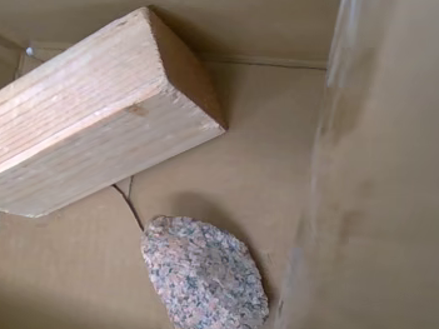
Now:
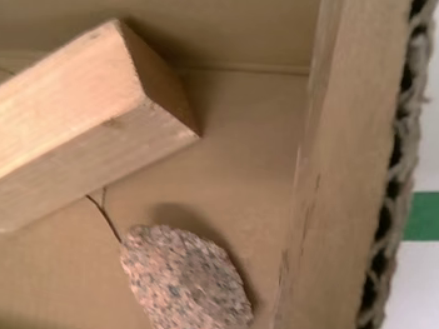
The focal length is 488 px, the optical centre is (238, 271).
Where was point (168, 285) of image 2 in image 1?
[186, 276]
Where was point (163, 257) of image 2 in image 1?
[182, 247]
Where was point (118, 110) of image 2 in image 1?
[140, 96]
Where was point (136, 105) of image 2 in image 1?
[159, 91]
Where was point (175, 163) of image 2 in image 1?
[201, 154]
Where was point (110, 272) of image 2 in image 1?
[132, 261]
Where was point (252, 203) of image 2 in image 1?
[274, 197]
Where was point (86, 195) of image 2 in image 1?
[113, 184]
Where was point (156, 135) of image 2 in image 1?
[181, 125]
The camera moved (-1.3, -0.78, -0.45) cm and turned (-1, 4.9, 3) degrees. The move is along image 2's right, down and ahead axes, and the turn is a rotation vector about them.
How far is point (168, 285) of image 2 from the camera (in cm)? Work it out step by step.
Same point in image 1: (186, 276)
Lens distortion: small
Corrected for the turn = (186, 276) rotated by (1, -4.9, -3) degrees = (143, 271)
Shift in x = 143 - 168 = -25 px
Pixels from centre = 143 - 238 = -95 px
Depth = (focal length × move right - pixels from centre × move ahead) / shift = (488 × (-1.3) - (-95) × (-0.45)) / (-25) = (-634.4 - 42.75) / (-25) = -677.15 / (-25) = 27.1 cm
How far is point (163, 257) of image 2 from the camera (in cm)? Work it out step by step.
Same point in image 1: (182, 247)
Lens distortion: small
Corrected for the turn = (182, 247) rotated by (1, -4.9, -3) degrees = (138, 242)
Shift in x = 138 - 163 = -25 px
Pixels from centre = 138 - 238 = -100 px
Depth = (focal length × move right - pixels from centre × move ahead) / shift = (488 × (-1.3) - (-100) × (-0.45)) / (-25) = (-634.4 - 45) / (-25) = -679.4 / (-25) = 27.2 cm
